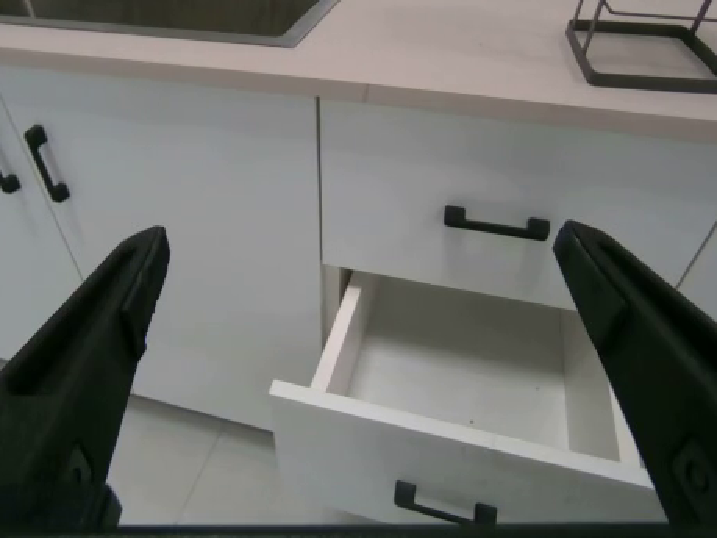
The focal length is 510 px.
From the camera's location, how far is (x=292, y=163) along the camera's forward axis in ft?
1.700

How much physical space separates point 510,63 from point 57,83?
1.509ft

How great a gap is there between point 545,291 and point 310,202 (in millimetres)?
268

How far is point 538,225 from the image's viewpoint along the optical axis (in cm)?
49.3

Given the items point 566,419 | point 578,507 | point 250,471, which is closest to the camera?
point 578,507

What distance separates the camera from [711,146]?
0.424m

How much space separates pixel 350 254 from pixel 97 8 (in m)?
0.706

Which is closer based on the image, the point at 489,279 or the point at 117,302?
the point at 117,302

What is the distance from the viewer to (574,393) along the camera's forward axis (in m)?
0.644

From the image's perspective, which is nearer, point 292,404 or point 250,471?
point 292,404

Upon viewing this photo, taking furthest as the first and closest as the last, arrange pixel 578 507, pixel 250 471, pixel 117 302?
1. pixel 250 471
2. pixel 578 507
3. pixel 117 302

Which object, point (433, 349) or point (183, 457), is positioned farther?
point (183, 457)

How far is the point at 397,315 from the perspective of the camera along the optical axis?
2.475 ft

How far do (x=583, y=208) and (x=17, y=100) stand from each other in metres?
0.605

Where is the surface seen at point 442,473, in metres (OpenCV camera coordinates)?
(0.077, 0.188, 0.472)

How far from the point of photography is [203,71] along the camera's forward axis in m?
0.460

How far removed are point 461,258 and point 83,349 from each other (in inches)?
19.28

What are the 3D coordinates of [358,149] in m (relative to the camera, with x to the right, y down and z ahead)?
(0.000, -0.115, 0.492)

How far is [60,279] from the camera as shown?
0.737 meters

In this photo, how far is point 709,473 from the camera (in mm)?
80

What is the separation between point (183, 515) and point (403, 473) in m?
0.560

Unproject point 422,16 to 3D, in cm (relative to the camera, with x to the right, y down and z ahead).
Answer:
(7.4, -29.4, 60.0)

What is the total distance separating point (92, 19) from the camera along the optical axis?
0.890m
